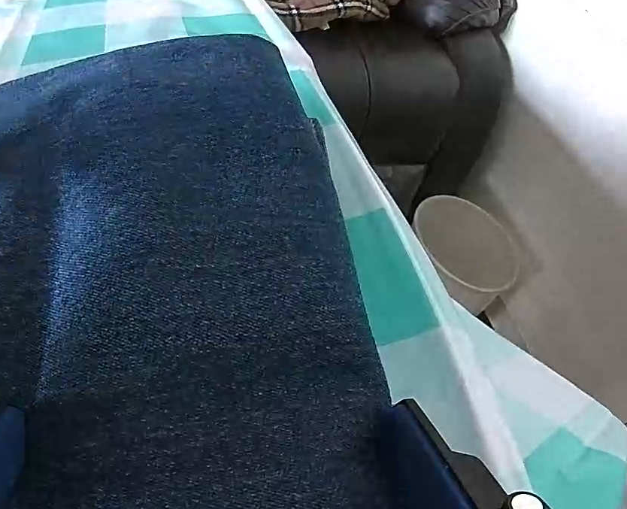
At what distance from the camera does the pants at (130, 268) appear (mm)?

120 millimetres

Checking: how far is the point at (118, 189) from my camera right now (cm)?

13.6 centimetres

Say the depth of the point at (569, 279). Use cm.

80.6 centimetres

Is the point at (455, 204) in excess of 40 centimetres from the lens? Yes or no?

yes

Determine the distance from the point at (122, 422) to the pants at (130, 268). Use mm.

43 millimetres

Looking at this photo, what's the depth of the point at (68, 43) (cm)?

26.6 centimetres

